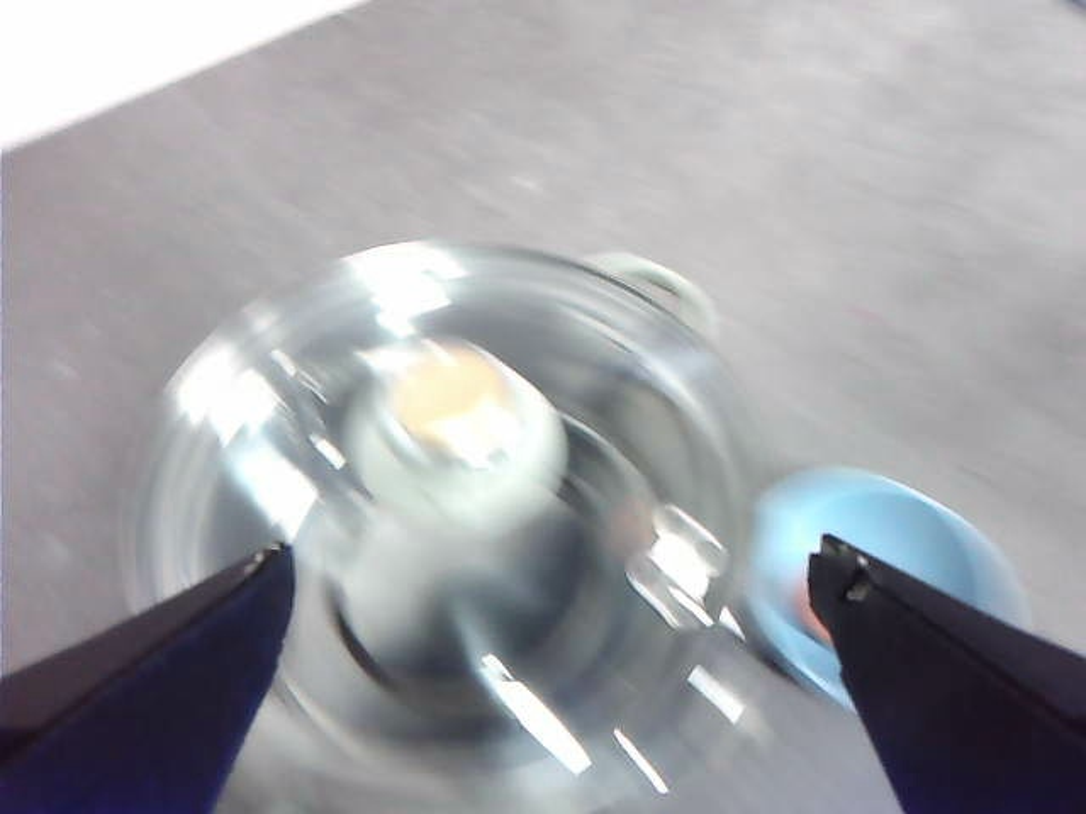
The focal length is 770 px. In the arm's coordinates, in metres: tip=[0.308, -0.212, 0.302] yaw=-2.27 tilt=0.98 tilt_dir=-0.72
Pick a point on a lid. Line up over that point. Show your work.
Lid: at (492, 445)
Where the gripper would land: (546, 789)
Offset right in the picture ≈ -0.020 m
Offset up in the picture ≈ 0.097 m
Picture right, in the arm's axes = (cos(yaw), sin(yaw)) = (cos(-2.27), sin(-2.27)) = (-0.644, -0.765)
Picture up, in the arm's axes = (-sin(yaw), cos(yaw)) = (0.765, -0.644)
Move = offset right · picture right + offset up · picture up = -0.020 · (-0.644, -0.765) + 0.097 · (0.765, -0.644) = (0.087, -0.047) m
New position = tip + move = (0.308, -0.212) + (0.087, -0.047) = (0.395, -0.259) m
Distance to move = √(0.087² + (-0.047)²) = 0.099 m
Lined up before moving (within 0.02 m)? 0.099 ≥ 0.02, so no
